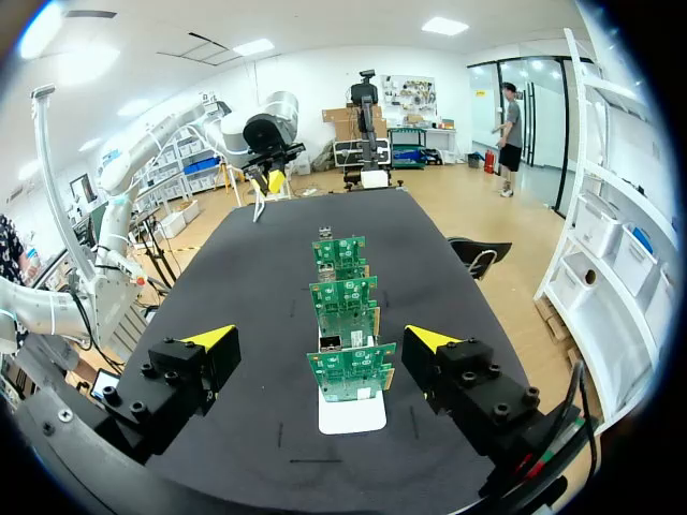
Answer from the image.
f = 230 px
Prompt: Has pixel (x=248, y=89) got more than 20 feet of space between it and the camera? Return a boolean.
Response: False

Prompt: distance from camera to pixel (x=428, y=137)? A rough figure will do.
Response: 12 feet.

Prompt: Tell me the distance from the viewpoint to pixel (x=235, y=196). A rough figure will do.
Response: 11 feet.

